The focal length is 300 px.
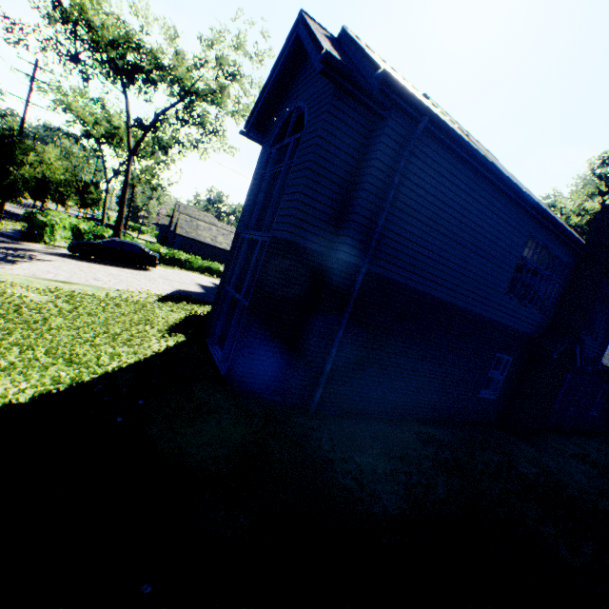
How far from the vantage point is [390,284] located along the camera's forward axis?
7.30 m

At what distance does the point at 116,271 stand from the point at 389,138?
54.5ft

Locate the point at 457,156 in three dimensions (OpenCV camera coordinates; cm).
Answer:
(361, -350, 720)

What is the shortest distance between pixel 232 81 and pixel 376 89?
933 inches

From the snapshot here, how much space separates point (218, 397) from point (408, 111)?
7.01 metres

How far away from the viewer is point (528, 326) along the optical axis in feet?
34.8

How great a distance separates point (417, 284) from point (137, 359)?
7.21 m

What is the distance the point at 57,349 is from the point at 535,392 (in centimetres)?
1436

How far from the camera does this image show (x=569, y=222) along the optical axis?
4075 centimetres

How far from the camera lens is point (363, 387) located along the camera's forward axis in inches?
305

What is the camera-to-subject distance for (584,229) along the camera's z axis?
40.4 m

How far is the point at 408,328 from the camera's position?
26.1 ft

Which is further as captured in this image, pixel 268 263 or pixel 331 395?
pixel 331 395

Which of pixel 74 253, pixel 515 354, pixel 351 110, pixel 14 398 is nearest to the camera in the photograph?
pixel 14 398

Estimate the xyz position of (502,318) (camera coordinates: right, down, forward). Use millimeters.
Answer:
(6363, 443, 9766)

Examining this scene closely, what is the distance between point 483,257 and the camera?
8.59 m

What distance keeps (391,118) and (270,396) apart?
663 cm

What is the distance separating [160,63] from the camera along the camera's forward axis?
23.1 metres

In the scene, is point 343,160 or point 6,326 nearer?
point 343,160

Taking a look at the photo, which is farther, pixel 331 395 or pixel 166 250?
pixel 166 250

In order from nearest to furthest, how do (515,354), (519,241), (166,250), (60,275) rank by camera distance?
(519,241)
(515,354)
(60,275)
(166,250)

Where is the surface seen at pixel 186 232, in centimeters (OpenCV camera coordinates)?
(-1334, -815, 3456)

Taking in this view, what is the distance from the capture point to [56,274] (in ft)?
43.9
